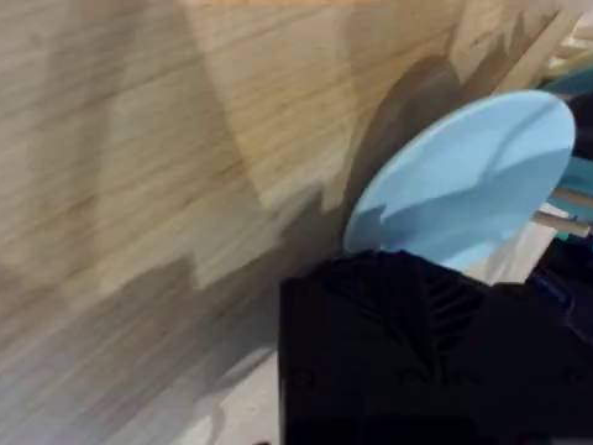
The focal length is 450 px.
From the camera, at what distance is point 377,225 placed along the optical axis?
19.1 cm

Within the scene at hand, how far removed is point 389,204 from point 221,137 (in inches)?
3.70

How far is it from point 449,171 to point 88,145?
0.470 ft

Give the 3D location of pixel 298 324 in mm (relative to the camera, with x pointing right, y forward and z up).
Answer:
(0, 143, -32)

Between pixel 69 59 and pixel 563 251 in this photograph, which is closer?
pixel 69 59

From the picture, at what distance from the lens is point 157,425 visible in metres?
0.144

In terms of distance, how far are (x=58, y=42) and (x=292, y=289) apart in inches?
3.90

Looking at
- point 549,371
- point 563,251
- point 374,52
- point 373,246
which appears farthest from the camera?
point 563,251

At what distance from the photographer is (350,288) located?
0.533 ft

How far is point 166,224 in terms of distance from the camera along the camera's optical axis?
115 mm

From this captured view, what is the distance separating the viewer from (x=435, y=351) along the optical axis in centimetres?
13.5

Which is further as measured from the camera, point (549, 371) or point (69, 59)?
point (549, 371)

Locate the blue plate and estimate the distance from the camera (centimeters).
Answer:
[470,173], 19.3 centimeters

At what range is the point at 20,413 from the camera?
101mm

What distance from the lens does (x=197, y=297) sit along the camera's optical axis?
0.135m

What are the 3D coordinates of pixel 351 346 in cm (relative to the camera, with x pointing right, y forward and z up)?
(1.6, 13.5, -3.7)

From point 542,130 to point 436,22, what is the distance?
0.200ft

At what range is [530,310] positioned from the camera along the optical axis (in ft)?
0.504
